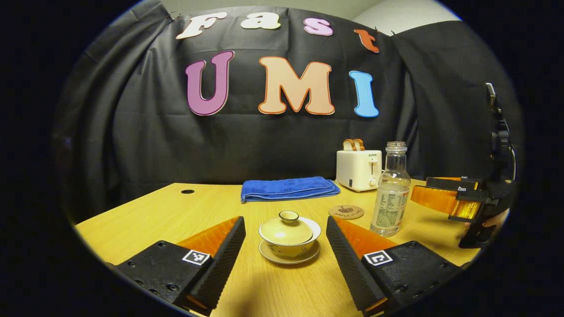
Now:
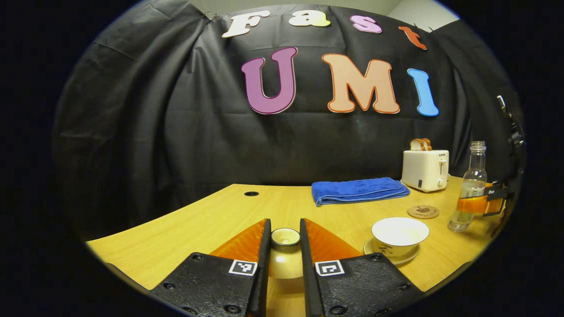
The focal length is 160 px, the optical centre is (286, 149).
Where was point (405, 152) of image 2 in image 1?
[338, 152]
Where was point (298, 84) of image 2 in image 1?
[232, 87]
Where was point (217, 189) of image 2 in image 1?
[159, 187]
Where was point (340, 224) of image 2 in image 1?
[258, 221]
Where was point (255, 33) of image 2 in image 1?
[205, 35]
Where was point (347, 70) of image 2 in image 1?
[282, 73]
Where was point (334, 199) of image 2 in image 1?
[258, 196]
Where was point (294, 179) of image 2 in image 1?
[229, 178]
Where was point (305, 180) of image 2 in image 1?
[239, 179]
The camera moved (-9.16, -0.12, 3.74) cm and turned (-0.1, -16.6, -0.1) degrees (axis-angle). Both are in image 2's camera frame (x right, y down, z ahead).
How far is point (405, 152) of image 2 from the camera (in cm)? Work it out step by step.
In image 1: (338, 152)
Lens distortion: too large to triangulate
Depth by eye ≈ 54.6 cm
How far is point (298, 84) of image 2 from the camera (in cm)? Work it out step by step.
In image 1: (232, 87)
Lens distortion: too large to triangulate
Depth by eye ≈ 63.0 cm
